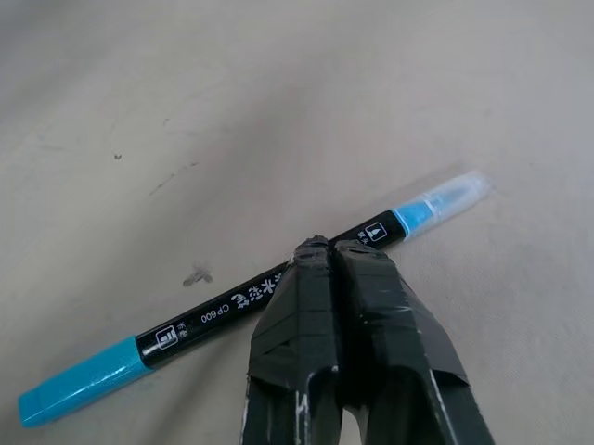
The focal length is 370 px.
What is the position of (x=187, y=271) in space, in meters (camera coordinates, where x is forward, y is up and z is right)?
(0.109, -0.014, -0.032)

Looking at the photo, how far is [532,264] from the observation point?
0.104 metres

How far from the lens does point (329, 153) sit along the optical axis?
0.121 meters

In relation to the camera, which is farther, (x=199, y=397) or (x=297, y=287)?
(x=199, y=397)

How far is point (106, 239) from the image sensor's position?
0.364 ft

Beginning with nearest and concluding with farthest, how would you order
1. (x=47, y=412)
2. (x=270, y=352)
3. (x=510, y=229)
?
(x=270, y=352) → (x=47, y=412) → (x=510, y=229)

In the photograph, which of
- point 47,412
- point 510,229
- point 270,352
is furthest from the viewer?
point 510,229

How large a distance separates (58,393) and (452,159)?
0.129 meters

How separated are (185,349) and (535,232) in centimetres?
10.6

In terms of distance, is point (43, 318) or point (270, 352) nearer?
point (270, 352)

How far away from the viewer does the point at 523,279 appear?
10.3 centimetres

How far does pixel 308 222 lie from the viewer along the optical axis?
4.46 inches

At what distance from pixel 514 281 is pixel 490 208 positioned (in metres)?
0.023

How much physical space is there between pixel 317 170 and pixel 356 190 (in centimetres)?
1.4

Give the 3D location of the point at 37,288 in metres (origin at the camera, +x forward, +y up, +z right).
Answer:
(0.104, -0.019, -0.074)

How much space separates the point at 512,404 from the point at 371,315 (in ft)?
0.188

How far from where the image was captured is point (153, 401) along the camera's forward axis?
9.6cm

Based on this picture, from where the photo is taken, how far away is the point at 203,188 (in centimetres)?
11.7

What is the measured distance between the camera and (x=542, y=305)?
100mm

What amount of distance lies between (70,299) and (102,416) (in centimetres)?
3.3

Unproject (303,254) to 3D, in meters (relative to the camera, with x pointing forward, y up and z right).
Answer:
(0.095, -0.008, 0.002)

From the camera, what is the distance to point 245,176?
0.389 ft

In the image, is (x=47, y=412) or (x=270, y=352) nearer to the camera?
(x=270, y=352)
